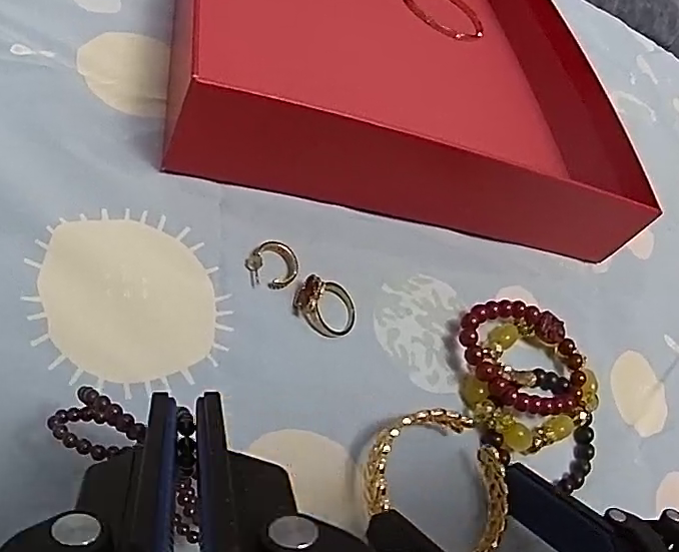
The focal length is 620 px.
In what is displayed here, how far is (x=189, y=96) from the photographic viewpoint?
188 mm

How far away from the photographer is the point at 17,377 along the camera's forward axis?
161 mm

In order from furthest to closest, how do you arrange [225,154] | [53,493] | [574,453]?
[574,453]
[225,154]
[53,493]

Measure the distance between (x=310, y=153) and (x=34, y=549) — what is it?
17.6 cm

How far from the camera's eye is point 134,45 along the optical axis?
9.72 inches

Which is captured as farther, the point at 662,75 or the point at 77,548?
the point at 662,75

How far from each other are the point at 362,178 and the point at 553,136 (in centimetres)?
18.5

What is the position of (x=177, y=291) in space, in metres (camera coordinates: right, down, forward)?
(-0.054, 0.005, 0.201)

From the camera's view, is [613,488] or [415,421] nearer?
[415,421]

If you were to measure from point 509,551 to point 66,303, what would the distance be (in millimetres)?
183

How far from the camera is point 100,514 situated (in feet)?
0.260

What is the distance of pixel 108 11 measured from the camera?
9.91 inches

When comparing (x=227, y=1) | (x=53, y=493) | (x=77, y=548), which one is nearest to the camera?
(x=77, y=548)

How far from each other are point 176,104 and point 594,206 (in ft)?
0.624

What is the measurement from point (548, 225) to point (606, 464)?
0.113 meters

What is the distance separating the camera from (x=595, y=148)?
330 millimetres

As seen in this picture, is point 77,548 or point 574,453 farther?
point 574,453

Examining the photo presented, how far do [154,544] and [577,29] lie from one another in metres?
0.551

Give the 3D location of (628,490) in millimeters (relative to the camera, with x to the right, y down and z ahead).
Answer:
(141, 98, 257)

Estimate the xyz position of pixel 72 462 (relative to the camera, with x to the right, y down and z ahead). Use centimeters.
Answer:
(-7.4, 5.4, 15.8)

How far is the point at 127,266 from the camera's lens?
0.642 feet

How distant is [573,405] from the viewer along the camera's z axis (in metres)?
0.251

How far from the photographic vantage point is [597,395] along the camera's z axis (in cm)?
27.5
